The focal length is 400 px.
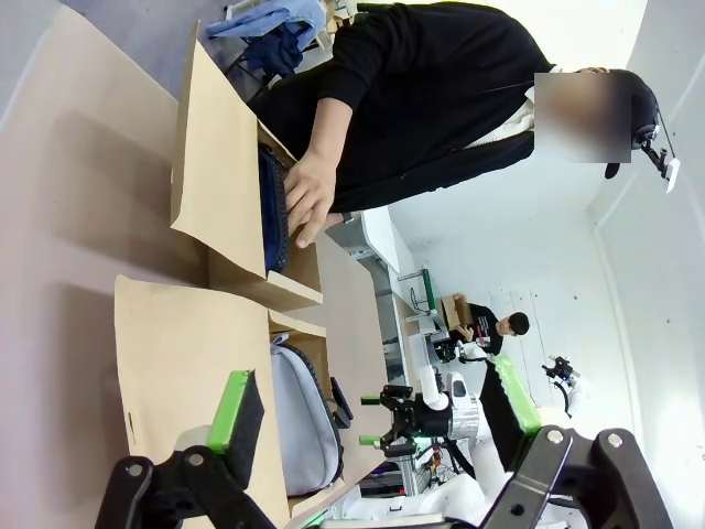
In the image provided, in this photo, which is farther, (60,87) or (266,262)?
(266,262)

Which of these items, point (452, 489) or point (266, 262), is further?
point (452, 489)

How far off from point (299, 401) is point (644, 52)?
3328 millimetres

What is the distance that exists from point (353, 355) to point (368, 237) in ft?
2.150

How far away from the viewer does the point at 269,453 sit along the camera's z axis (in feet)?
1.224

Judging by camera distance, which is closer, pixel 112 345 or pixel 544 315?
pixel 112 345

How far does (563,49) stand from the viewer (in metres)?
2.225

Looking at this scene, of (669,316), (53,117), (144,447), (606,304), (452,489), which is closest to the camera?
(144,447)

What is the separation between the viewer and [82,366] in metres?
0.280

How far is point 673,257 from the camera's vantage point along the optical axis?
2422 millimetres

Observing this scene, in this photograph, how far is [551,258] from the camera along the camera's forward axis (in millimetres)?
3597

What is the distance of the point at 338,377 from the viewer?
0.845 meters

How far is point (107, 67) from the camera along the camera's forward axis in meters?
0.355

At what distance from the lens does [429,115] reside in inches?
27.72

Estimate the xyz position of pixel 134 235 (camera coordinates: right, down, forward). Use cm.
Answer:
(-22.8, -3.7, 37.7)

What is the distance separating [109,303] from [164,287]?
0.072 m

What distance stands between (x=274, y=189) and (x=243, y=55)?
175.2 centimetres

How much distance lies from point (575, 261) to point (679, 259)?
121.9 centimetres

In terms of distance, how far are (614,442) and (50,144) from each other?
0.427 meters

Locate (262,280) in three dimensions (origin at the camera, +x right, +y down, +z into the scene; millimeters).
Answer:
(-108, 12, 474)

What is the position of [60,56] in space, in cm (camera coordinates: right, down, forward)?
(-29.7, -21.7, 28.5)

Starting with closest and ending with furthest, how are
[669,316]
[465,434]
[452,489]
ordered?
1. [465,434]
2. [452,489]
3. [669,316]

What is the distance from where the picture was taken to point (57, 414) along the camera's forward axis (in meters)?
0.242
